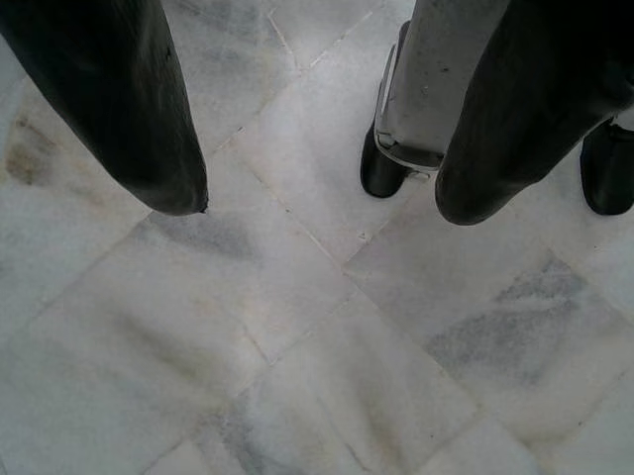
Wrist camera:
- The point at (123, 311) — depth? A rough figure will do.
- approximately 668 millimeters
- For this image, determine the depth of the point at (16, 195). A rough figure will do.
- approximately 685 millimeters
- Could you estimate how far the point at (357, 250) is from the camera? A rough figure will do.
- approximately 619 millimeters
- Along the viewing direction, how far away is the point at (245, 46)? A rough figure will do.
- approximately 626 millimeters
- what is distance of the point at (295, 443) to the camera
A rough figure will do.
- approximately 642 millimeters
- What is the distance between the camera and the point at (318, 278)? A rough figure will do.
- approximately 627 millimeters
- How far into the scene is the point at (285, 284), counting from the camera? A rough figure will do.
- approximately 633 millimeters
